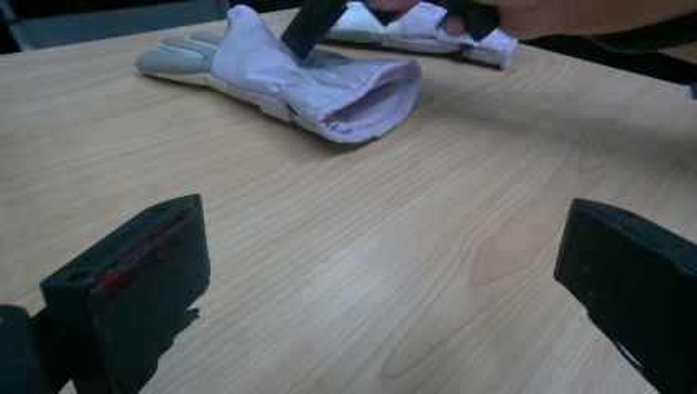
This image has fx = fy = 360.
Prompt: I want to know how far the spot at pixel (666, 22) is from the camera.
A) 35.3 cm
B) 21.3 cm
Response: B

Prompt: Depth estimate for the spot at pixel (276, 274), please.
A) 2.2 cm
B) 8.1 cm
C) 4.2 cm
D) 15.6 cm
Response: D

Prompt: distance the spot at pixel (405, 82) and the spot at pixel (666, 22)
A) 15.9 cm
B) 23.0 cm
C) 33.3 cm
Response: A

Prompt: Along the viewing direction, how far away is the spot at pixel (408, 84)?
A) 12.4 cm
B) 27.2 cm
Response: B

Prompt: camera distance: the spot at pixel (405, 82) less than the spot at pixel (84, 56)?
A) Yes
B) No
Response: A

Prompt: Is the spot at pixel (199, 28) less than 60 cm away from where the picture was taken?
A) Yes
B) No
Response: A

